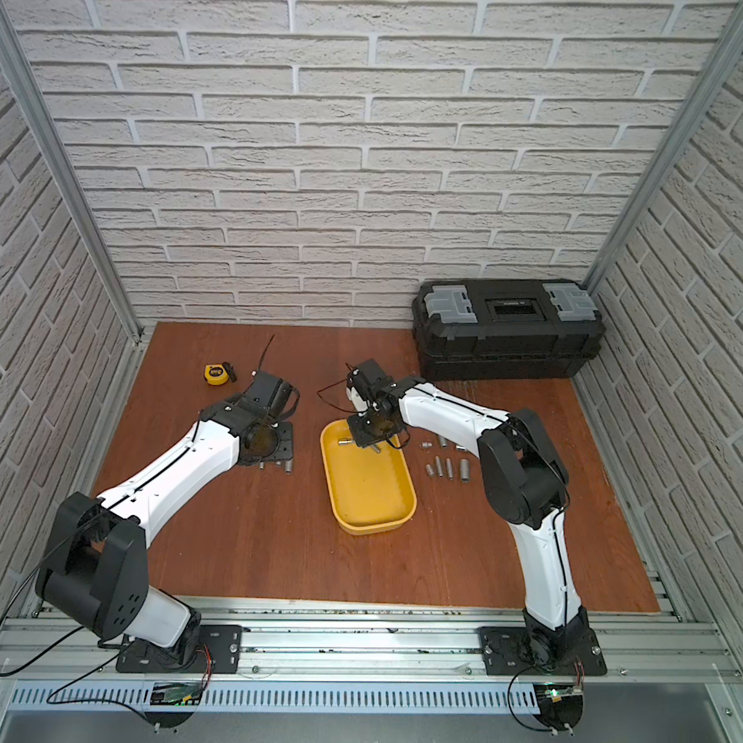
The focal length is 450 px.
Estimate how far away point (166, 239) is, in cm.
105.6
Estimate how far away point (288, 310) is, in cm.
121.5
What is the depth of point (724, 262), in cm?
76.0
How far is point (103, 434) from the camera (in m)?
1.081
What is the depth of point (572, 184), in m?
0.948
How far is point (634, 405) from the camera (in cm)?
98.2
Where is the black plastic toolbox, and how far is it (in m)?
(463, 329), 1.007 m
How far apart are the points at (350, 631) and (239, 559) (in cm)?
23.9
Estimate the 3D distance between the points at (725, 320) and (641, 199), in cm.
32.9
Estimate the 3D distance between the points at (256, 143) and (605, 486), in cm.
101.5
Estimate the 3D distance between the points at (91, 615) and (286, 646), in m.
0.445
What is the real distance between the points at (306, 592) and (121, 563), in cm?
48.2
